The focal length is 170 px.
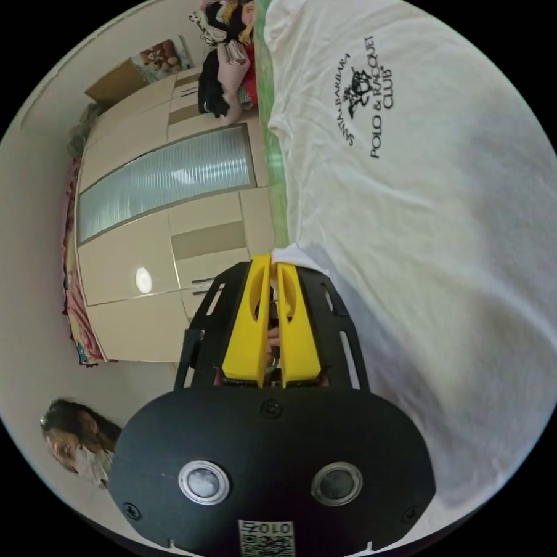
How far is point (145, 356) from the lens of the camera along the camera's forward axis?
1003 mm

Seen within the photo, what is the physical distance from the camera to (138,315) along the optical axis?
3.092 feet

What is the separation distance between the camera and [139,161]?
759mm

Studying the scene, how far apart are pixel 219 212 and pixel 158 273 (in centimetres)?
52.6

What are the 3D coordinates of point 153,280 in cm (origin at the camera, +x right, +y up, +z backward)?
(-78.5, -1.2, -90.6)

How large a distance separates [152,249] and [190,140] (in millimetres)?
728

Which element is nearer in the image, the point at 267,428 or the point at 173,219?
the point at 267,428

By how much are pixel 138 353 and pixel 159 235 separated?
36.92 inches

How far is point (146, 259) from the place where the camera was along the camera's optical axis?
0.88 metres

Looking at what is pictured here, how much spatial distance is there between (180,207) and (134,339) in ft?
3.36

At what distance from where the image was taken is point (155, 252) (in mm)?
877

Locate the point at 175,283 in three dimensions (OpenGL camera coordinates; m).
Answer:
(-0.618, -0.027, -0.918)

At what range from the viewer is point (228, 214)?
89.1 cm

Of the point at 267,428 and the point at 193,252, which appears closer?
the point at 267,428

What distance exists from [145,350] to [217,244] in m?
1.00

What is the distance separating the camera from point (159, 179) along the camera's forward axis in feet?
2.65

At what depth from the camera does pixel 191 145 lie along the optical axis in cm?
78.9

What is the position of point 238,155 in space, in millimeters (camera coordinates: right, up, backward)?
(-233, 721, -842)

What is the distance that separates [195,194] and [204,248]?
327 millimetres

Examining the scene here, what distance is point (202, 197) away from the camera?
0.87m
